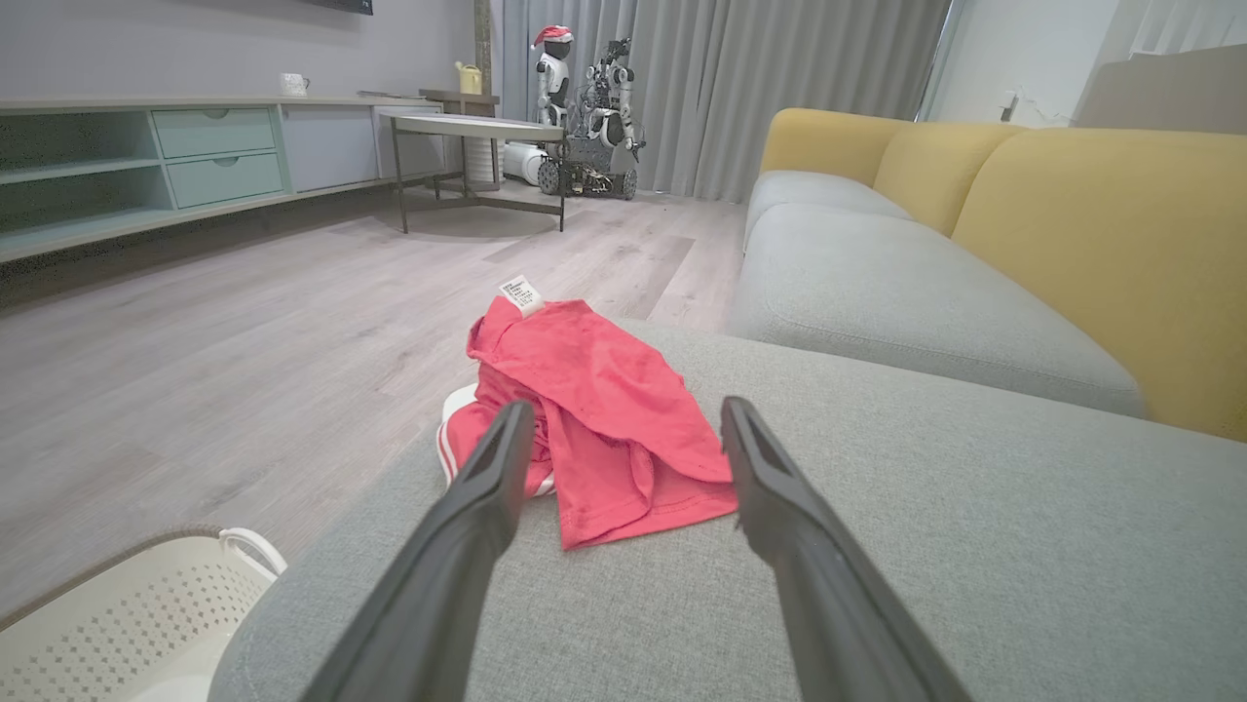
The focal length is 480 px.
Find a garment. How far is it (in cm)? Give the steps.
Location: (594, 418)
Endpoints: (478, 368), (725, 514)
Size in pixels = √((725 − 478)² + (514 − 368)²) = 287 px
Real size ≈ 18.6 cm
Distance = focal length × real size ÷ size in pixels = 480 × 18.6 ÷ 287 = 31.1 cm
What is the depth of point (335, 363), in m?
1.110
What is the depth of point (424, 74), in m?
2.795
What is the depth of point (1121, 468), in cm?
35.8
